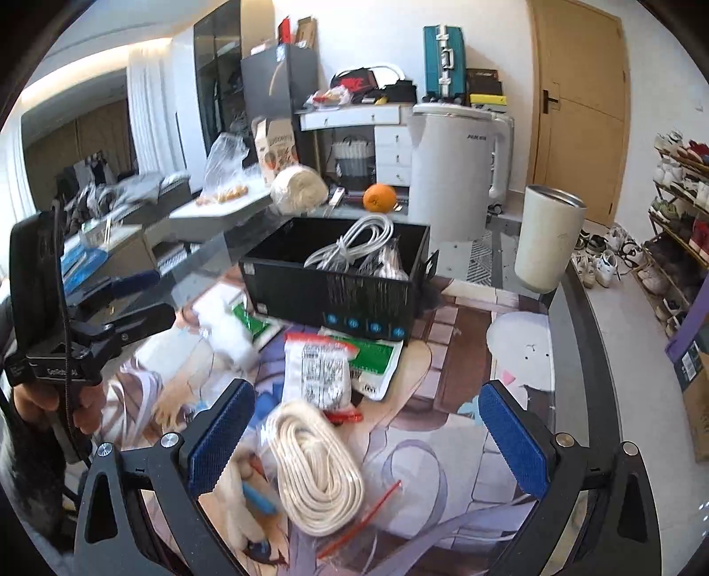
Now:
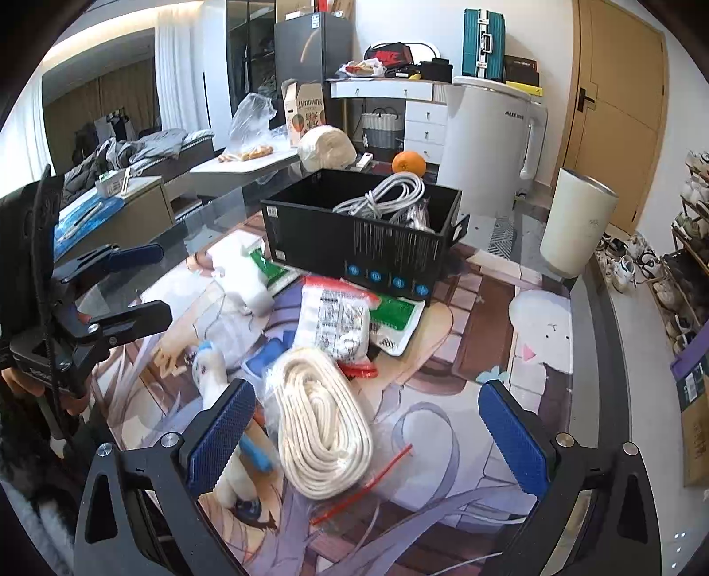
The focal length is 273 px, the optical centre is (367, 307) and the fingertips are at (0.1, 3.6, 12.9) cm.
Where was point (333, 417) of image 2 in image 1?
[324, 464]
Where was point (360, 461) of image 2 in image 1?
[354, 499]
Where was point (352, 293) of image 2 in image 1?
[331, 346]
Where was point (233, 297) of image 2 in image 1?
[221, 355]
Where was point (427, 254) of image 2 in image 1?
[399, 298]
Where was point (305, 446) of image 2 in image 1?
[303, 491]
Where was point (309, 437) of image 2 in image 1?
[306, 482]
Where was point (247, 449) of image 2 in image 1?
[250, 496]
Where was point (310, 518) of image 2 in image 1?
[316, 553]
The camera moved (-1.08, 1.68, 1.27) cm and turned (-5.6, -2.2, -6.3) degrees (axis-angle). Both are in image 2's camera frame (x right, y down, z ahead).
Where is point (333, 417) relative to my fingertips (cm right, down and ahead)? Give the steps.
In image 1: (324, 464)
Lens distortion: too large to triangulate
Estimated depth ≈ 14.5 cm
Right of the camera ≈ -2.0 cm
Down from the camera ≈ 6.3 cm
From the fingertips = (right, down, depth) − fingertips = (-2.0, 6.3, 14.5) − (0.1, 3.6, 12.9) = (-2.1, 2.7, 1.6) cm
Between the fingers? no
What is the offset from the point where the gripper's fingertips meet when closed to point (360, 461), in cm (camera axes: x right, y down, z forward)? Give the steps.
In image 1: (354, 499)
Lens distortion: too large to triangulate
Estimated depth ≈ 13.2 cm
Right of the camera ≈ -0.4 cm
Down from the camera ≈ 8.4 cm
From the fingertips = (right, down, depth) − fingertips = (-0.4, 8.4, 13.2) − (0.1, 3.6, 12.9) = (-0.5, 4.8, 0.3) cm
Between the fingers? no
